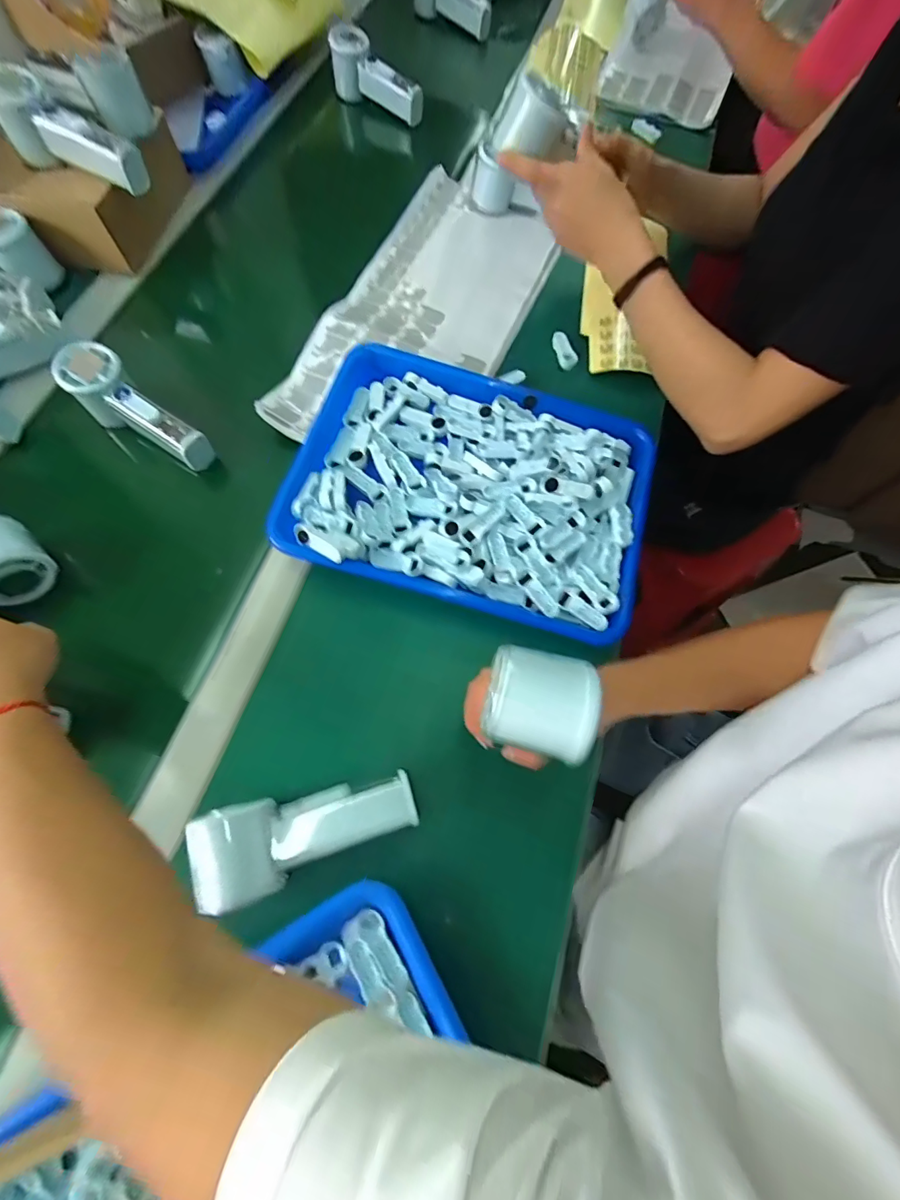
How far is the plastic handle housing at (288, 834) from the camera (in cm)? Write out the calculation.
Edge pixels: (189, 876), (408, 776)
Real size ~ 17.1 cm
Size in pixels = sqrt((408 - 189)**2 + (876 - 776)**2) = 241 px
Focal length ~ 460 px
Depth = focal length * real size / size in pixels = 460 * 17.1 / 241 = 32.6 cm
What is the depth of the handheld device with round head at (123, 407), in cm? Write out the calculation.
Edge pixels: (61, 347), (199, 473)
Real size ~ 18.8 cm
Size in pixels = sqrt((199 - 61)**2 + (473 - 347)**2) = 187 px
Depth = focal length * real size / size in pixels = 460 * 18.8 / 187 = 46.2 cm
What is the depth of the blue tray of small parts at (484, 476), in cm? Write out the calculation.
Edge pixels: (300, 448), (641, 548)
Real size ~ 34.0 cm
Size in pixels = sqrt((641 - 300)**2 + (548 - 448)**2) = 355 px
Depth = focal length * real size / size in pixels = 460 * 34.0 / 355 = 44.1 cm
